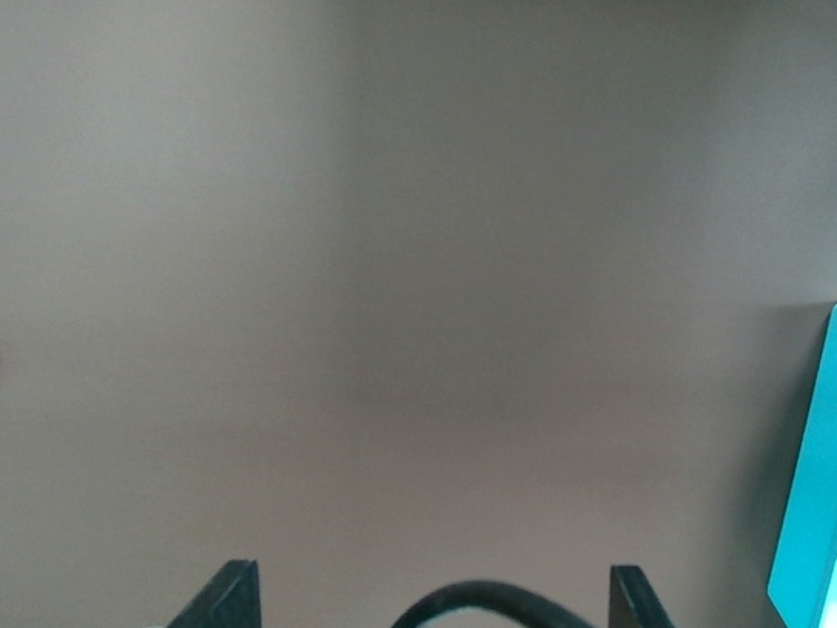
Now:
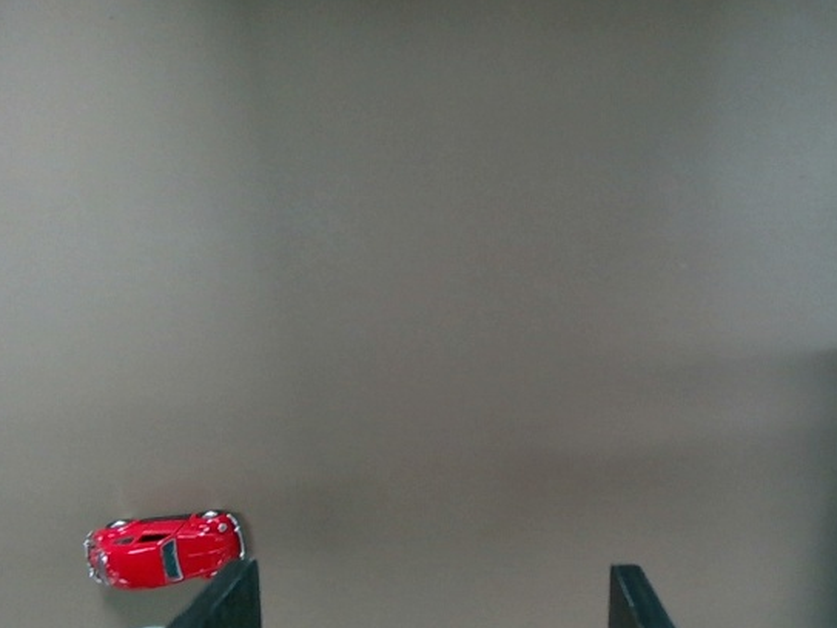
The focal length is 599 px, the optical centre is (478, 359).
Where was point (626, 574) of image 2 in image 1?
on the gripper
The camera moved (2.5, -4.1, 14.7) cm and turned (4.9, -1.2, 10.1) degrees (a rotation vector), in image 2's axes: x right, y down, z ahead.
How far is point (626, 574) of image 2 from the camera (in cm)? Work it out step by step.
Match in image 1: it moves with the camera, so can't triangulate
Estimated depth ≈ 14.1 cm
